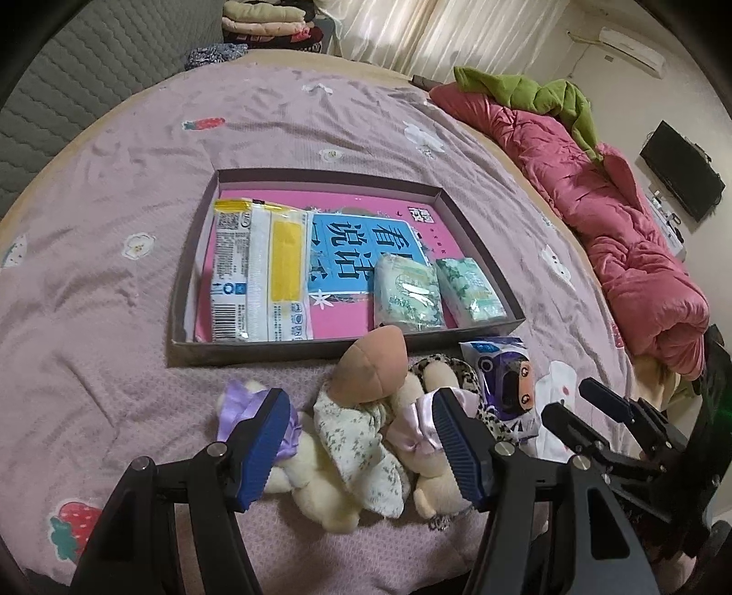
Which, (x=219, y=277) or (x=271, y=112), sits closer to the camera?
(x=219, y=277)

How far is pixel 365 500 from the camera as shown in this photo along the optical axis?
0.424ft

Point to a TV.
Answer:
[681, 182]

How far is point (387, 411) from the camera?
179 millimetres

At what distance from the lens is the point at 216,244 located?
6.65 inches

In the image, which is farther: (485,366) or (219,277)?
(485,366)

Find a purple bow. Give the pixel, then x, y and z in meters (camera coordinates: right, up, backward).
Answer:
[238, 407], at (-0.066, -0.046, -0.133)

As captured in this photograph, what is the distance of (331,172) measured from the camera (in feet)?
0.994

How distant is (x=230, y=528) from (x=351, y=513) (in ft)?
0.331

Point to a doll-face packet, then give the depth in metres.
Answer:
[508, 380], 0.209 metres

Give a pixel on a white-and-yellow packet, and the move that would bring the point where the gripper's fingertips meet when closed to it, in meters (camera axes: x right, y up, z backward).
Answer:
(256,274), offset (-0.072, 0.066, -0.049)

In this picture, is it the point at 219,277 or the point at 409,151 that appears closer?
the point at 219,277

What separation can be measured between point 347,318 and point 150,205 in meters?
0.255

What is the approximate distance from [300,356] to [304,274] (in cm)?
5.8

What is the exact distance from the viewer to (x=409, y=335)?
20.0 cm

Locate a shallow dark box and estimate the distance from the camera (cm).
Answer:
(256, 352), 17.1 cm

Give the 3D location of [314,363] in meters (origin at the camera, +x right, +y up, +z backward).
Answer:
(-0.035, -0.030, -0.195)

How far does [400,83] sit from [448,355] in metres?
1.257

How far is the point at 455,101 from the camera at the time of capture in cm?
75.3

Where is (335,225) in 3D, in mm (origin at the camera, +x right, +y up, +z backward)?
(-29, 101, -288)

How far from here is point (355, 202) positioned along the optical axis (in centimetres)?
32.3

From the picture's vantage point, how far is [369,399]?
0.159m
